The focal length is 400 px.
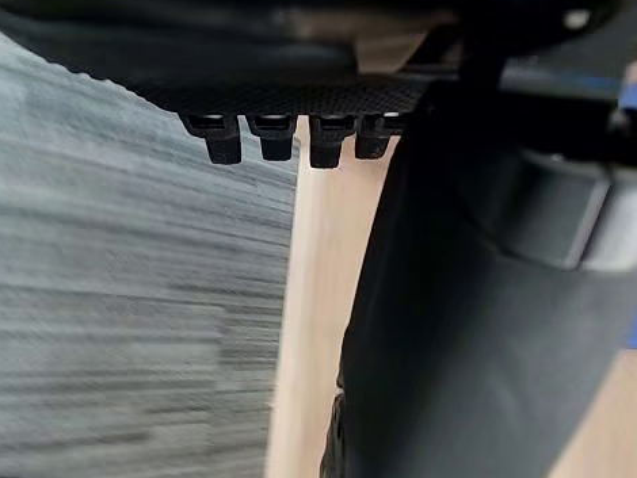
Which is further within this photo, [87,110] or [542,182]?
[87,110]

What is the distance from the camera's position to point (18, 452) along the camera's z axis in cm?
49.5

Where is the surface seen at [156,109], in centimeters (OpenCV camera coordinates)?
(-25.4, -20.5, 61.8)

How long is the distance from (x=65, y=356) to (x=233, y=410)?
278 millimetres

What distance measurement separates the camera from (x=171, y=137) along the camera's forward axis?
632 mm

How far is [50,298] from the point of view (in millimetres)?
523

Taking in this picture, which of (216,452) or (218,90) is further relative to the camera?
(216,452)

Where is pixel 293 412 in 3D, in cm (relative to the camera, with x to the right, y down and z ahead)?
(-4.3, 29.1, 69.2)

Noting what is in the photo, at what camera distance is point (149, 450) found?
0.593 metres

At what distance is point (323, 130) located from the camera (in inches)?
4.86

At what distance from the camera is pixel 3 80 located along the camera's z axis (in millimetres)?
498

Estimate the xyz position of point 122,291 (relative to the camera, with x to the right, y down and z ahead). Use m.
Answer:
(-0.284, 0.076, 0.578)

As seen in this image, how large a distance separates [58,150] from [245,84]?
23.24 inches

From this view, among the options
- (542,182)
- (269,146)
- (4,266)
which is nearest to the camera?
(542,182)

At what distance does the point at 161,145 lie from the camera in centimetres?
62.3

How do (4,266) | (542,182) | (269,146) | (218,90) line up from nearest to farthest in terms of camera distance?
(542,182) → (218,90) → (269,146) → (4,266)

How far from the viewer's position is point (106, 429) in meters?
0.558

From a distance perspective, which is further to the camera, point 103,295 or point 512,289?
point 103,295

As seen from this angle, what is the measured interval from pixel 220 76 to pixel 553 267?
48mm

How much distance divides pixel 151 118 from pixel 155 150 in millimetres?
51

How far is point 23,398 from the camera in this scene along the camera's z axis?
19.70 inches

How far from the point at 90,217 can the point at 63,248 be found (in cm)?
5.4
